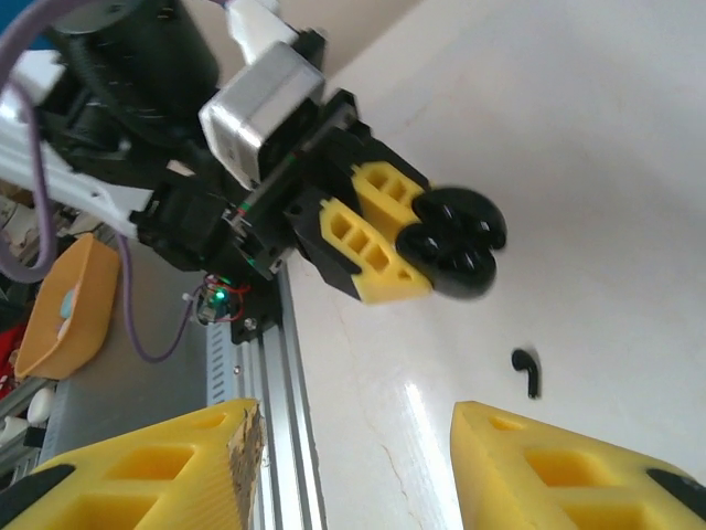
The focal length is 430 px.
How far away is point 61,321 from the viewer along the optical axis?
781 millimetres

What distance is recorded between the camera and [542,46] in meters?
0.41

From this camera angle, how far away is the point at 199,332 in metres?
0.54

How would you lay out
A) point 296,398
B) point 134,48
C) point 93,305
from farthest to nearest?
point 93,305
point 296,398
point 134,48

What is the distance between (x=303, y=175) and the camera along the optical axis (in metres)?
0.21

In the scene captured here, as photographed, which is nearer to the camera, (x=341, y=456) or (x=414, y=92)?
(x=341, y=456)

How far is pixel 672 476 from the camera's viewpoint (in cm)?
6.1

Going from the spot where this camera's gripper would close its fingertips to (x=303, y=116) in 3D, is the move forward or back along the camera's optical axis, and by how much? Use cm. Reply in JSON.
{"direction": "forward", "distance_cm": 8.7}

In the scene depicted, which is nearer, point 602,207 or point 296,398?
point 602,207

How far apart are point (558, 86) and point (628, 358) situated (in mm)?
244

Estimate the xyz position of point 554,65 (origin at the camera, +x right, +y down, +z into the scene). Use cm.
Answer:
(18.7, -18.0, 39.1)

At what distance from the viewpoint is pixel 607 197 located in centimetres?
30.7

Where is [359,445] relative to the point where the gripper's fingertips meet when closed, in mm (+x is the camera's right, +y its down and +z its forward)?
(6, 109, 244)

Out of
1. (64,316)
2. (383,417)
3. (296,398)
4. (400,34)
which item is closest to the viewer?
(383,417)

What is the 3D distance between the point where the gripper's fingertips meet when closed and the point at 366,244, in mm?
124

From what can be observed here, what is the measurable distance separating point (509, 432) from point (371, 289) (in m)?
0.14

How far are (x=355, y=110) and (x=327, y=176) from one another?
48 mm

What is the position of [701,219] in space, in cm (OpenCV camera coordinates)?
(21.8, -2.7, 26.5)

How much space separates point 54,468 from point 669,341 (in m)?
0.29

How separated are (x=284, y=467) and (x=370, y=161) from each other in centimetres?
28.6

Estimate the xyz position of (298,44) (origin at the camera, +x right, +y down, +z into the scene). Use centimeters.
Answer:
(-2.0, -8.6, 17.0)

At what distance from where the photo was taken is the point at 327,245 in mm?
204

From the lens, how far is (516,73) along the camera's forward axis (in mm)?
414

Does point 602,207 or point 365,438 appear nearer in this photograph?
point 602,207

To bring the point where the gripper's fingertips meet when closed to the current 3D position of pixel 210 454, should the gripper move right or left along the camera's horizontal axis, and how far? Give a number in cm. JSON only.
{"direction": "left", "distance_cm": 2.3}

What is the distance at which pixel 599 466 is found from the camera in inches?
2.54

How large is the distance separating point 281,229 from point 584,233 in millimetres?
218
